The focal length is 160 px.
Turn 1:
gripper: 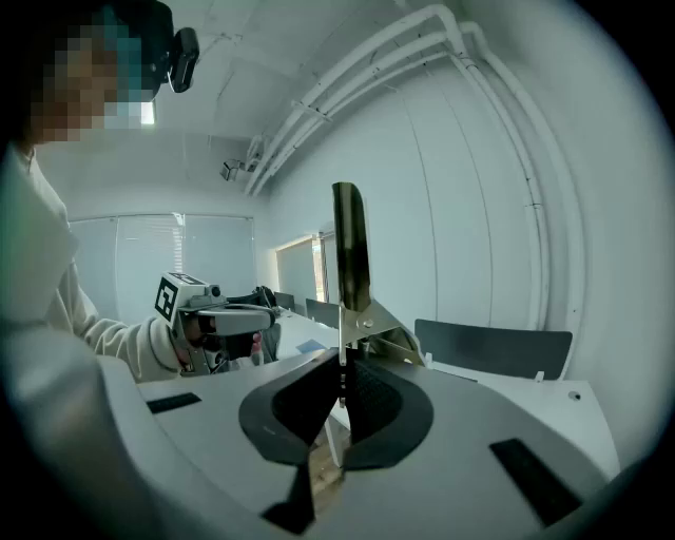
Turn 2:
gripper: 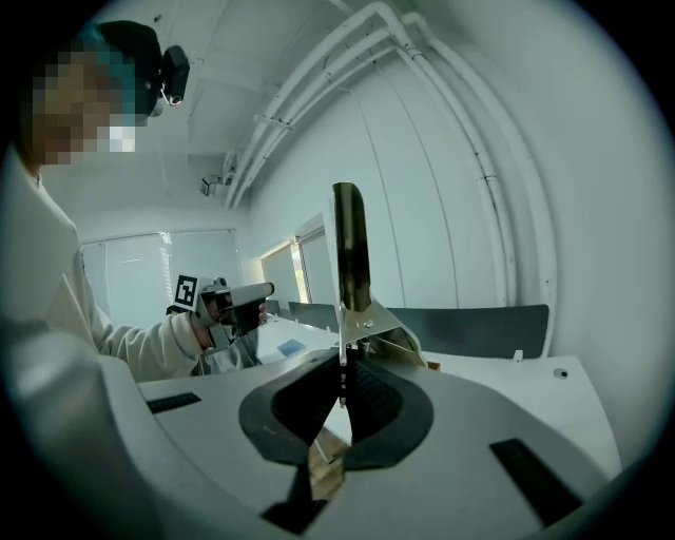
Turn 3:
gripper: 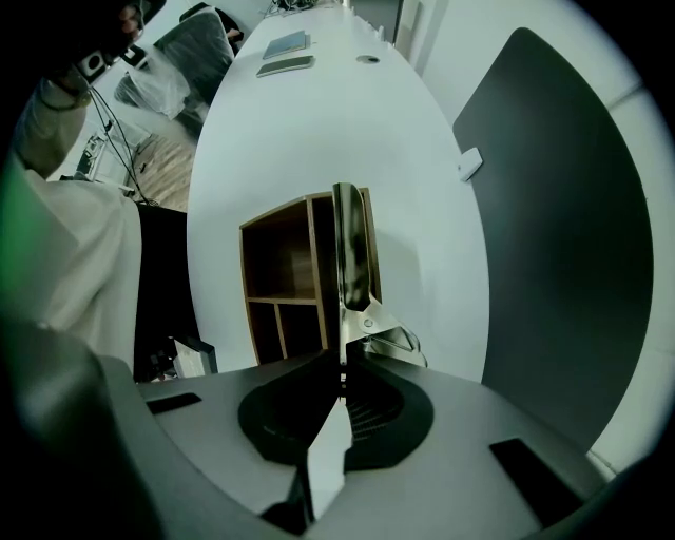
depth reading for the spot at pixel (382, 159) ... 24cm
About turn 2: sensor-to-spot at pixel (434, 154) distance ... 67cm
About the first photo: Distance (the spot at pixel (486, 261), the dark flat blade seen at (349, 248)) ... 93cm
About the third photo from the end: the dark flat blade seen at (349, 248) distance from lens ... 9cm
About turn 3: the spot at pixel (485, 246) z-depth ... 22cm
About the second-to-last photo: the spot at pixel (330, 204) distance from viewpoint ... 122cm
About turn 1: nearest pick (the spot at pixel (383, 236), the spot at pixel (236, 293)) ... The spot at pixel (383, 236)
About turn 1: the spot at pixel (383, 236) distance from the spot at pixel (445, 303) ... 60cm
